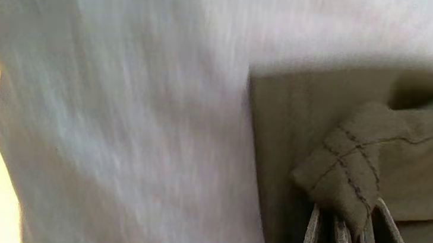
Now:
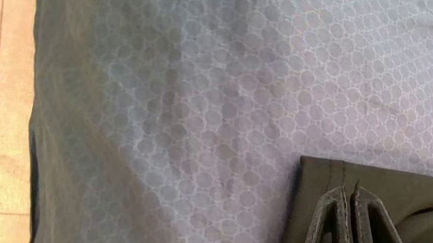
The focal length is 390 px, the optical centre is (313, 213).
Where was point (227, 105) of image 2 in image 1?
[147, 49]
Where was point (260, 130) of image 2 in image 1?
[193, 68]
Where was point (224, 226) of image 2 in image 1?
[178, 190]
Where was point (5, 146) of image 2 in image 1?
hidden
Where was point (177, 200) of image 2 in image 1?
[117, 171]
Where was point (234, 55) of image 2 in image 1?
out of view
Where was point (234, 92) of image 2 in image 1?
[152, 32]
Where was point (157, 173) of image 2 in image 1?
[88, 147]
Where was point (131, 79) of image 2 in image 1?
[38, 52]
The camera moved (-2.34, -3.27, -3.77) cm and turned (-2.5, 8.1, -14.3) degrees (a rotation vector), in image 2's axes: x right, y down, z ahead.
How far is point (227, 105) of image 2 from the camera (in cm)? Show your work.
Same point in image 1: (147, 49)
Lens distortion: small
With the camera's turn undone = (147, 49) rotated by (2.5, -8.1, 14.3) degrees = (127, -30)
Disparity in y = -30 − 105 = -135 px
Pixels from centre = -30 − 213 = -243 px
Depth = (focal length × move down − pixels from centre × move ahead) ÷ disparity = (390 × (-3.27) − (-243) × (-3.77)) ÷ (-135) = (-1275.3 − 916.11) ÷ (-135) = -2191.41 ÷ (-135) = 16.2 cm
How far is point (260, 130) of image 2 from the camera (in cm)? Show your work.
Same point in image 1: (193, 68)
Lens distortion: small
With the camera's turn undone = (193, 68) rotated by (2.5, -8.1, 14.3) degrees = (173, 6)
Disparity in y = 6 − 130 = -124 px
Pixels from centre = 6 − 213 = -207 px
Depth = (focal length × move down − pixels from centre × move ahead) ÷ disparity = (390 × (-3.27) − (-207) × (-3.77)) ÷ (-124) = (-1275.3 − 780.39) ÷ (-124) = -2055.69 ÷ (-124) = 16.6 cm
